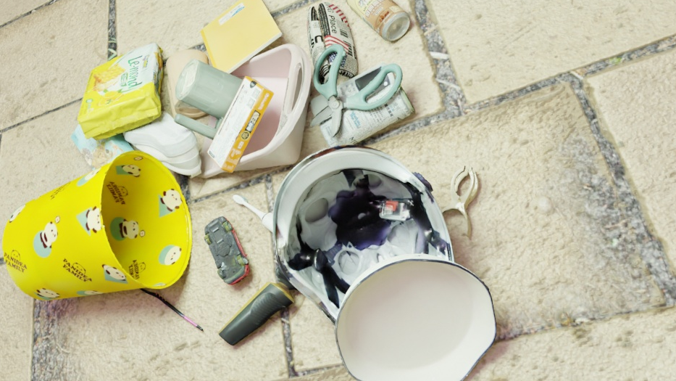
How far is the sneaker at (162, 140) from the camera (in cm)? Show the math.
Edges: (129, 130), (199, 174)
Real size across the line of sight ≈ 15.5 cm
Size in the image = sqrt((199 - 129)^2 + (174 - 130)^2) = 83 px
Focal length ≈ 660 px
Distance = focal length * real size / size in the image = 660 * 15.5 / 83 = 123.3 cm
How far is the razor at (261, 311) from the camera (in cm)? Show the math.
Edges: (288, 280), (230, 345)
Real size across the line of sight ≈ 13.5 cm
Size in the image = sqrt((288 - 230)^2 + (345 - 280)^2) = 87 px
Distance = focal length * real size / size in the image = 660 * 13.5 / 87 = 102.4 cm
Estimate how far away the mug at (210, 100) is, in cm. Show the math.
Edges: (215, 68), (188, 129)
Real size across the line of sight ≈ 11.7 cm
Size in the image = sqrt((215 - 188)^2 + (129 - 68)^2) = 67 px
Distance = focal length * real size / size in the image = 660 * 11.7 / 67 = 115.3 cm
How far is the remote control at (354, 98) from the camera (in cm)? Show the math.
Edges: (312, 113), (402, 77)
Real size across the line of sight ≈ 16.4 cm
Size in the image = sqrt((402 - 312)^2 + (113 - 77)^2) = 97 px
Distance = focal length * real size / size in the image = 660 * 16.4 / 97 = 111.6 cm
